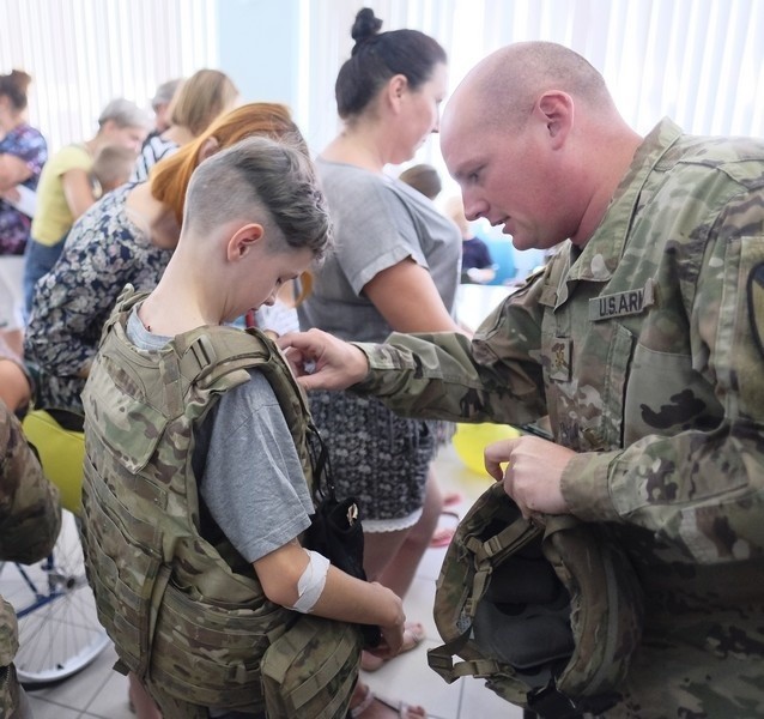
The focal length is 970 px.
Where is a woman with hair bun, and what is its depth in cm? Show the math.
Position in the image: (384, 287)
Edge pixels: (365, 8), (413, 713)
Size in pixels = √((413 − 365)² + (713 − 8)²) = 707 px
True size ≈ 165.0 cm
Distance from the camera = focal length × true size / size in pixels = 970 × 165.0 / 707 = 226.4 cm
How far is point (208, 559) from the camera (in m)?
1.674
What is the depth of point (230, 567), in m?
1.713
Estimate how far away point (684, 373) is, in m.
1.531
